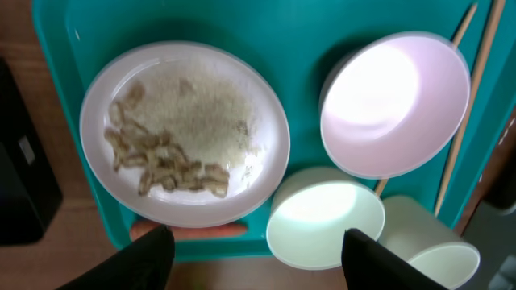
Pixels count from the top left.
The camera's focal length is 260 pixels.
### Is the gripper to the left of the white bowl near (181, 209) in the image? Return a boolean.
false

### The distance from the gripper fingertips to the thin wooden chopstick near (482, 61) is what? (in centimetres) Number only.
27.2

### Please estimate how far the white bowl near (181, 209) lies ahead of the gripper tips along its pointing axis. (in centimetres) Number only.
15.2

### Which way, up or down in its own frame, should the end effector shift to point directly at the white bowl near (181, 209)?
down

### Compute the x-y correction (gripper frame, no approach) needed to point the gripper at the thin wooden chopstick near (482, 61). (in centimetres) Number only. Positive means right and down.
[20.5, -3.7]

